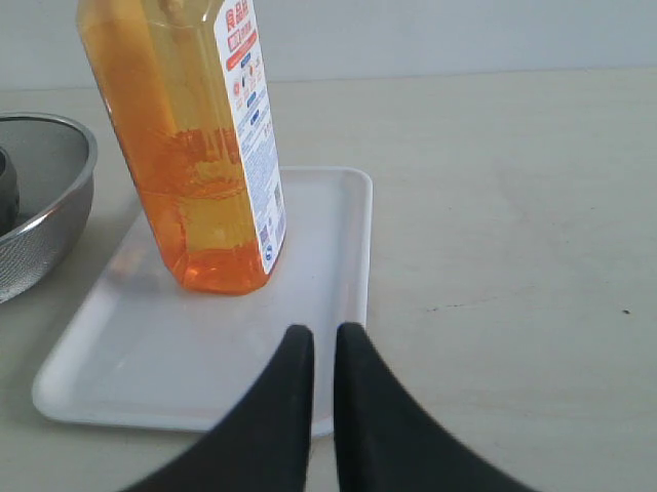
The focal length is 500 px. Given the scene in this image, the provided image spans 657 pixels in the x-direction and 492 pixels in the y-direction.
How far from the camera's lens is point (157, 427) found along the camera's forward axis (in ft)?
0.94

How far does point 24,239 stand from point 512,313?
31.6cm

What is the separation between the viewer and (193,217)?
322 mm

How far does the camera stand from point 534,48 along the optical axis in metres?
0.63

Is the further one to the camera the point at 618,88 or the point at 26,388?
the point at 618,88

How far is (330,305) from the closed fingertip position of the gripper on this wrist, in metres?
0.23

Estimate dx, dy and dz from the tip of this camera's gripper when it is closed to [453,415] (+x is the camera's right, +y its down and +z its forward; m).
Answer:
(0.070, 0.073, 0.162)

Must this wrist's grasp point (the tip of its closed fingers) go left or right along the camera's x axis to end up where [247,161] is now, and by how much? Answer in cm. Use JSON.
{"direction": "left", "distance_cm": 4.8}

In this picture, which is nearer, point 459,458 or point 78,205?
point 459,458

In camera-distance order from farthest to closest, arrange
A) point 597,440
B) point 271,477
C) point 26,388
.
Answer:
point 26,388 > point 597,440 > point 271,477

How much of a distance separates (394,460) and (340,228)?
35.4cm

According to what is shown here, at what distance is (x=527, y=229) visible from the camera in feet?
1.32

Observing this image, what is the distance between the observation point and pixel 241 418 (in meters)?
0.08

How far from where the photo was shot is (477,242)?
0.39 meters

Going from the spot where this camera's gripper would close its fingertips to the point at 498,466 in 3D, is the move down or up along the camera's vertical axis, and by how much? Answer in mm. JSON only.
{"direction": "down", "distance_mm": 90}

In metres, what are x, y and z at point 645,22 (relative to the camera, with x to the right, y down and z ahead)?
(0.373, -0.241, 0.599)

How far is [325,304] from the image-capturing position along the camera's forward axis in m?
0.35

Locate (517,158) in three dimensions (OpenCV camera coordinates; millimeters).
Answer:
(181, -65, 485)

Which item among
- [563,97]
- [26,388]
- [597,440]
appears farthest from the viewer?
[563,97]

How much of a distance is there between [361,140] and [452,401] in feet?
1.02

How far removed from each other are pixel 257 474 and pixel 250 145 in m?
0.27

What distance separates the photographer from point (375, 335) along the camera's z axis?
0.33 m

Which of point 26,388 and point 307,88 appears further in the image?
point 307,88

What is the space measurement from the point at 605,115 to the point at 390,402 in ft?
1.84

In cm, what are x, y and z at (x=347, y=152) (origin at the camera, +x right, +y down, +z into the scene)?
(2.0, -7.7, 51.9)

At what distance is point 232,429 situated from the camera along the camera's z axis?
2.90 inches

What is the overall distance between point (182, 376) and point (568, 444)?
0.727 ft
